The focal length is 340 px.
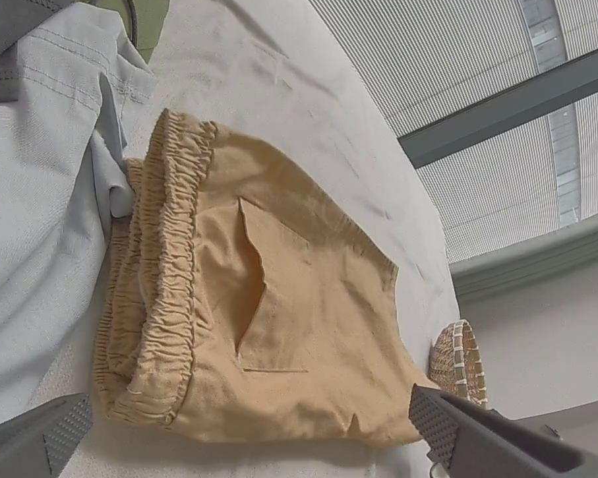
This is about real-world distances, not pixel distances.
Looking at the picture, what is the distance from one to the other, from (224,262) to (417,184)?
4.156ft

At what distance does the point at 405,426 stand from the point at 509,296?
1.994 metres

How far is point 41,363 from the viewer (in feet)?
0.380

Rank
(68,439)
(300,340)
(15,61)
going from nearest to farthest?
(68,439), (15,61), (300,340)

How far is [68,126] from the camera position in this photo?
14.1 centimetres

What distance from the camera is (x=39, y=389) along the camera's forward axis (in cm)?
12.0

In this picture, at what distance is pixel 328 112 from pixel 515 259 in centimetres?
167.6

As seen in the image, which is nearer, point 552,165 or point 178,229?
point 178,229

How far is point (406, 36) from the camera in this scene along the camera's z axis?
44.44 inches

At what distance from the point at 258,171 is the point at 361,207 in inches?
14.41

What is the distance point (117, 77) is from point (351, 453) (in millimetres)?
407

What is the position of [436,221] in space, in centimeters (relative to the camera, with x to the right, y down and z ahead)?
(60.6, -7.1, 147.2)

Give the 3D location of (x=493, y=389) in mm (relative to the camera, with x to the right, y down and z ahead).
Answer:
(1121, 847, 1754)

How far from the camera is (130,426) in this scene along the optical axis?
0.500 ft

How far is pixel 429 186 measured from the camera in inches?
61.57

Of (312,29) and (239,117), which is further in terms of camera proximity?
(312,29)

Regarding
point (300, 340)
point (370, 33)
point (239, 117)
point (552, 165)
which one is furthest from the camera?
point (552, 165)

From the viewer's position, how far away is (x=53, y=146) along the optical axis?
13.2 cm

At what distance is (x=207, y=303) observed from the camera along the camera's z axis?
171 millimetres

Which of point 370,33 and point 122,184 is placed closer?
point 122,184

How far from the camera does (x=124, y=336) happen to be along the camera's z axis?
14.2cm

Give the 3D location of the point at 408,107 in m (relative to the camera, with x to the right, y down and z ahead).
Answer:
(0.472, -0.544, 1.372)

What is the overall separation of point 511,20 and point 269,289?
1.417m
